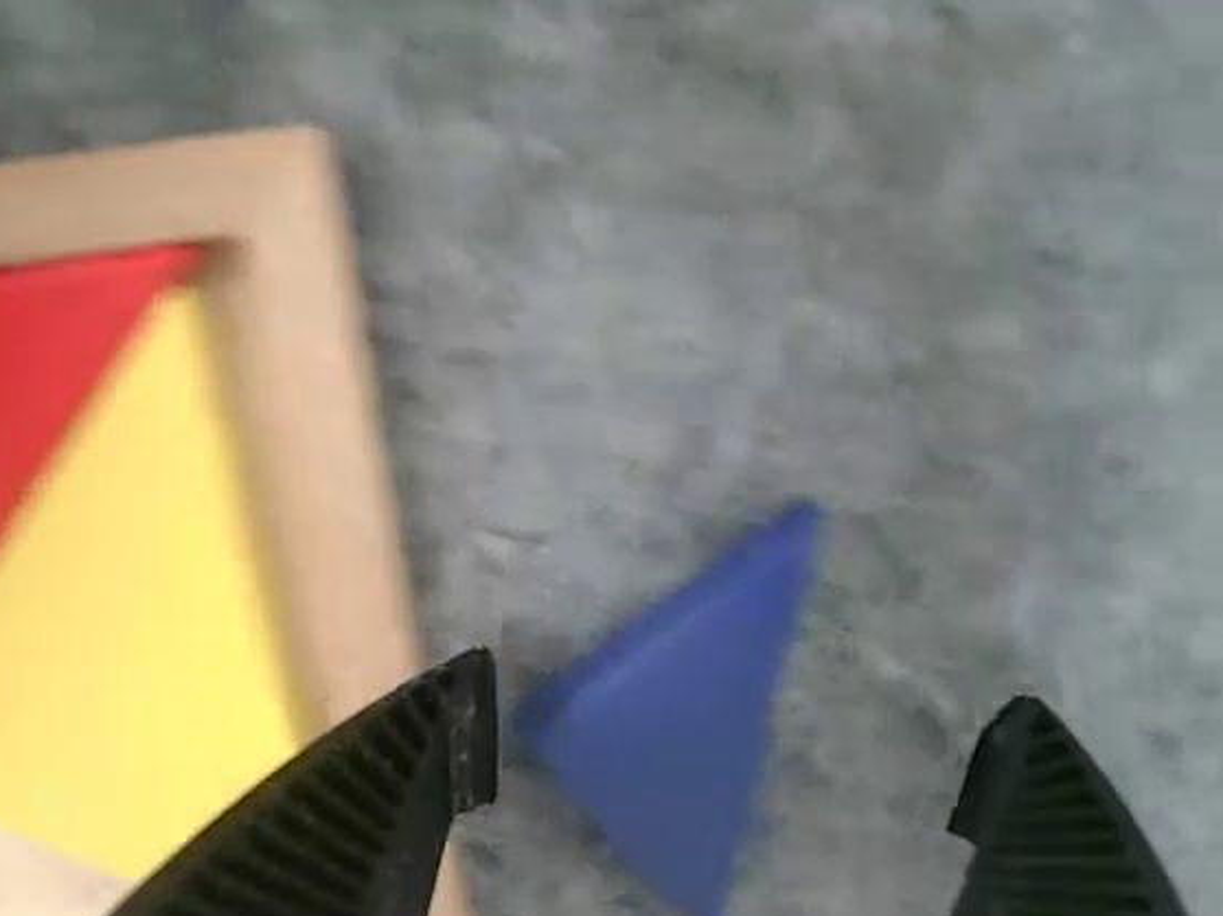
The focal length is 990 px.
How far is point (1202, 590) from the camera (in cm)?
14.2
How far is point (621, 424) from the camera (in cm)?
12.3
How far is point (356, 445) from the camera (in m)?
0.11
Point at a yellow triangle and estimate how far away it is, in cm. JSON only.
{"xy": [95, 702], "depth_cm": 12.0}
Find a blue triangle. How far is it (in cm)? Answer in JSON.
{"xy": [652, 733], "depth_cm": 13.3}
